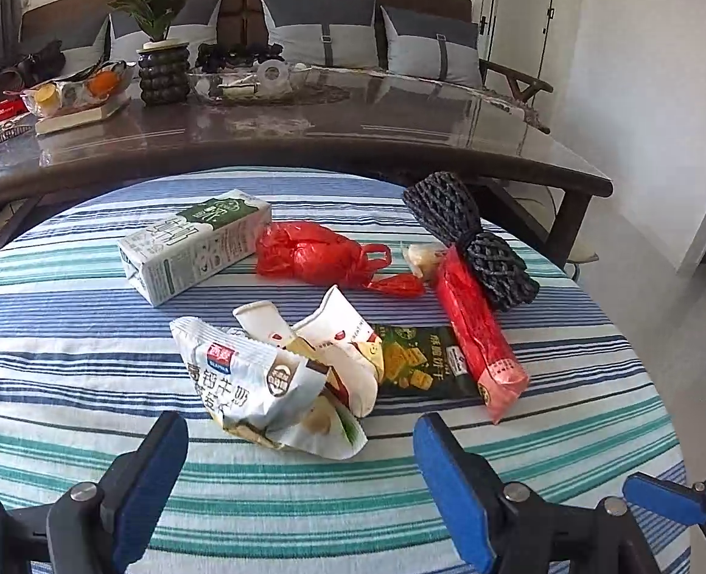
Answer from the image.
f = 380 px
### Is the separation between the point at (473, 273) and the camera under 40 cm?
yes

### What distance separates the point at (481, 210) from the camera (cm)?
97.5 cm

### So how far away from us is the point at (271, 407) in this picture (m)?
0.155 m

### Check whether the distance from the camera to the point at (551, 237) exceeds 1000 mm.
no

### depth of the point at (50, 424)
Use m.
0.150 m

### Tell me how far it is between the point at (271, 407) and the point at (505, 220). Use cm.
87.2 cm

